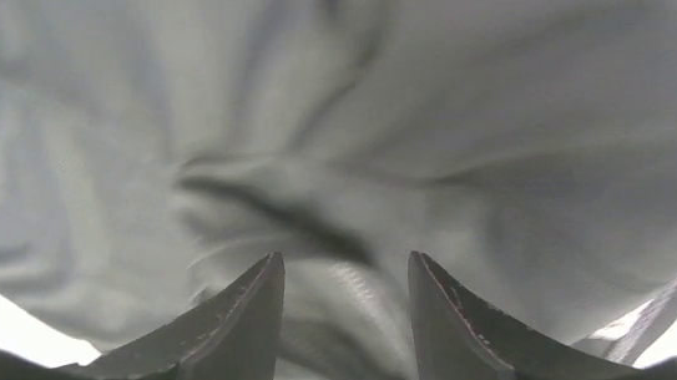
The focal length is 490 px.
The camera is separated from the grey cloth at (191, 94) by 19 cm.
The side-to-side move that centers the gripper on the grey cloth is 6 cm to the left.
